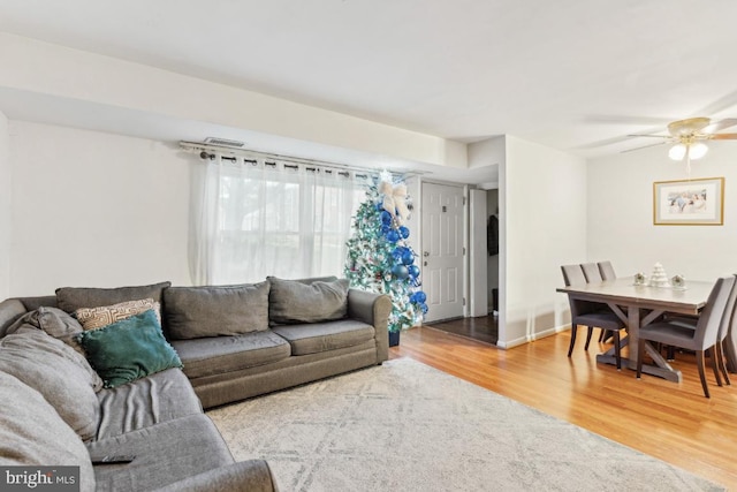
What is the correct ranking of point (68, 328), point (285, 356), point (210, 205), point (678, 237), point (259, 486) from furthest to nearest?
1. point (678, 237)
2. point (210, 205)
3. point (285, 356)
4. point (68, 328)
5. point (259, 486)

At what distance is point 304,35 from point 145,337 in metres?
2.11

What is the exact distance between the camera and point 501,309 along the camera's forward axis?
13.7ft

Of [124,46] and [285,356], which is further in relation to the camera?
[285,356]

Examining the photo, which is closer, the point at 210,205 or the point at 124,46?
the point at 124,46

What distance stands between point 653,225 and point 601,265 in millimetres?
983

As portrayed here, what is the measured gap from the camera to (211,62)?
2.47 metres

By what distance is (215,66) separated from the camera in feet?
8.25

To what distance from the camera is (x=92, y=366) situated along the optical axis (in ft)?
6.77

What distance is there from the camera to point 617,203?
506 cm

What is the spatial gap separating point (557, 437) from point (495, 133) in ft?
9.97

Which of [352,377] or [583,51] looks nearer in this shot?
[583,51]

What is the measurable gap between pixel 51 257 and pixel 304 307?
2047mm

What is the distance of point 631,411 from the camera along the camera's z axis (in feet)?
8.57

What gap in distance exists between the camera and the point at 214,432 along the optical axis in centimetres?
153

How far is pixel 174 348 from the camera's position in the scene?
8.64ft

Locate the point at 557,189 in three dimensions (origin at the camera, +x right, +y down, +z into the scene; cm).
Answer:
(255, -76, 485)

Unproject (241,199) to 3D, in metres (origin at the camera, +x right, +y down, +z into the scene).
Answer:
(-1.29, -0.47, 3.66)

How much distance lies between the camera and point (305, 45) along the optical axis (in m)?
2.24

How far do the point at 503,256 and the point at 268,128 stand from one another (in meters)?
2.86

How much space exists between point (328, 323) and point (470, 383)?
1.37 m

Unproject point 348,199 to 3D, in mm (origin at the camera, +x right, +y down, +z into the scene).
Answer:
(-245, -561, 4391)

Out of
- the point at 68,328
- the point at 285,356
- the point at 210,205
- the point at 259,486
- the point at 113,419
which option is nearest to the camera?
the point at 259,486
